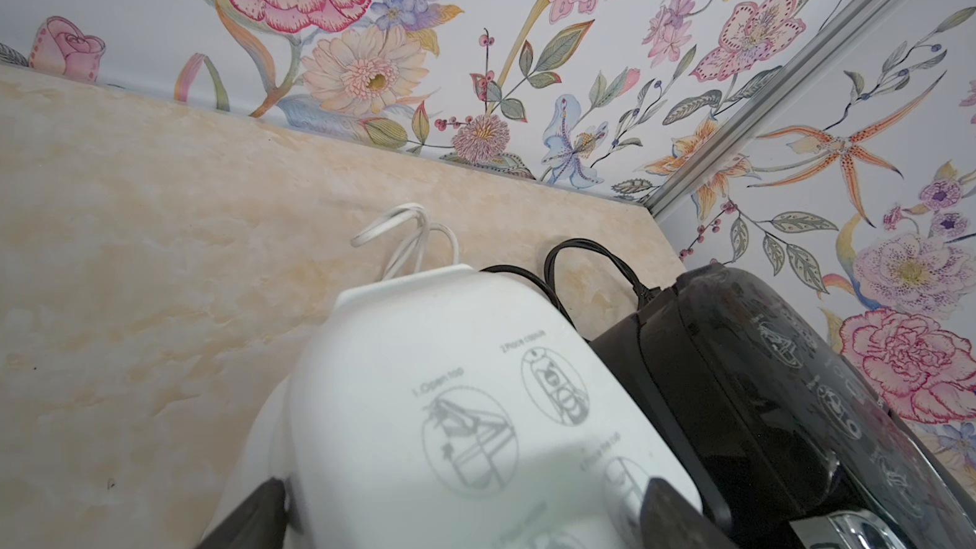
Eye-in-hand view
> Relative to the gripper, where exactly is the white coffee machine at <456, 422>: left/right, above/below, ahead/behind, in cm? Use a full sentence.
To touch the white coffee machine at <456, 422>, the robot must shift its gripper 0.2 cm left, 2.0 cm up and 0.4 cm forward.
